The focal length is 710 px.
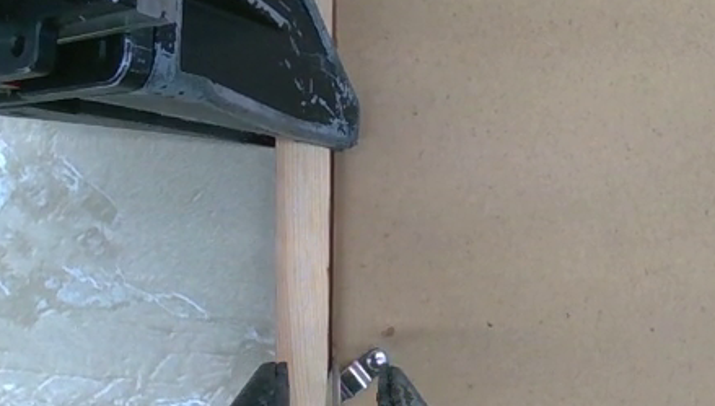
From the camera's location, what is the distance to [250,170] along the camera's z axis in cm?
20.3

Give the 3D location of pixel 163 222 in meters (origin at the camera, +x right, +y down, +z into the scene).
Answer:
(-0.056, 0.006, 0.204)

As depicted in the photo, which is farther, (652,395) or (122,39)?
(652,395)

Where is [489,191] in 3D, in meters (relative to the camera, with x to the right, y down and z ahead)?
(0.036, -0.003, 0.196)

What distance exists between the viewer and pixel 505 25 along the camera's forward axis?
193mm

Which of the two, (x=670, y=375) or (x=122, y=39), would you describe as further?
(x=670, y=375)

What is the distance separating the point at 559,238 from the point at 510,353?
3.5 centimetres

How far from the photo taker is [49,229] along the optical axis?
20.4cm

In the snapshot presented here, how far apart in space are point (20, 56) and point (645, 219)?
0.159 meters

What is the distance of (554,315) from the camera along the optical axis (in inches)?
7.75

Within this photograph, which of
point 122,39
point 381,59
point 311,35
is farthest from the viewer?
point 381,59

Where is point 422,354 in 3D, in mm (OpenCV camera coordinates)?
(18, 43, 199)

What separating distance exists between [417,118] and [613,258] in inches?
2.62

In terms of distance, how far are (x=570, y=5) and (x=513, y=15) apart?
1.5 cm

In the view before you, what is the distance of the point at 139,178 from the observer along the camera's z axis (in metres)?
0.203

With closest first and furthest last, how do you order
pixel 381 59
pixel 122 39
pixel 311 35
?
pixel 122 39 → pixel 311 35 → pixel 381 59

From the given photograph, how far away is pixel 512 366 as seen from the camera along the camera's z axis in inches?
7.79

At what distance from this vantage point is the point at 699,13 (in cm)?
19.3

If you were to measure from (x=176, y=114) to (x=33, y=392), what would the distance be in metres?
0.117

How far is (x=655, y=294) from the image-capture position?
19.6cm

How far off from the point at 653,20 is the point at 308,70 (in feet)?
0.314

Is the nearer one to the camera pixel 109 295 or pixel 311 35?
pixel 311 35

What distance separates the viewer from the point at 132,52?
10.9 cm
